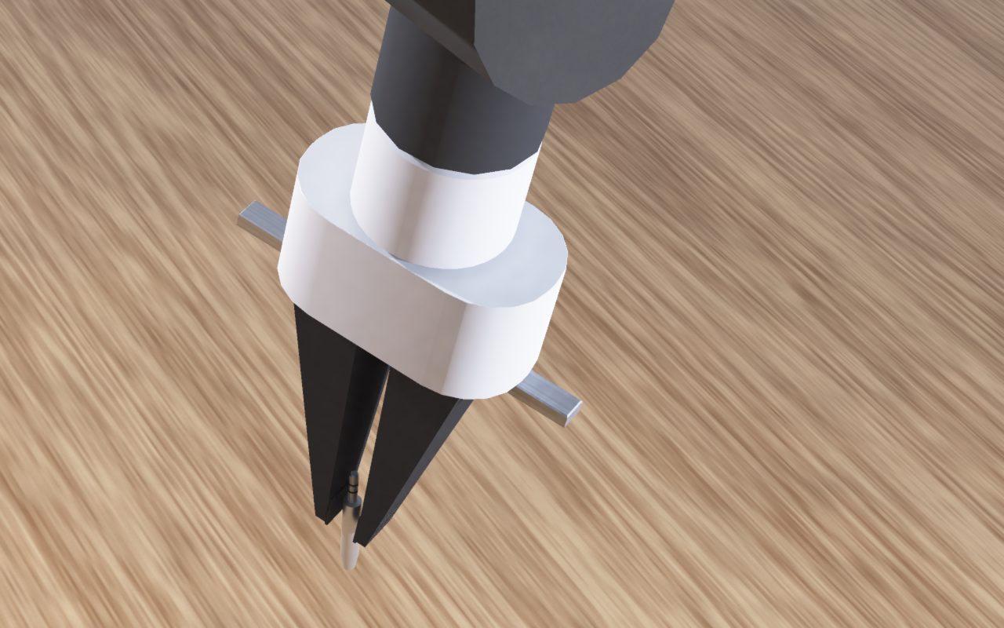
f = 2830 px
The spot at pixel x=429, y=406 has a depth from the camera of 36.7 inches.
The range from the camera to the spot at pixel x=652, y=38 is 32.3 inches.
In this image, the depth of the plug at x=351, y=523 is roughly 39.9 inches.
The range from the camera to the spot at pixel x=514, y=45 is 31.1 inches.
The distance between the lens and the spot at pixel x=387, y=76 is 33.3 inches.
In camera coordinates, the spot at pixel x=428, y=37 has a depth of 32.3 inches.
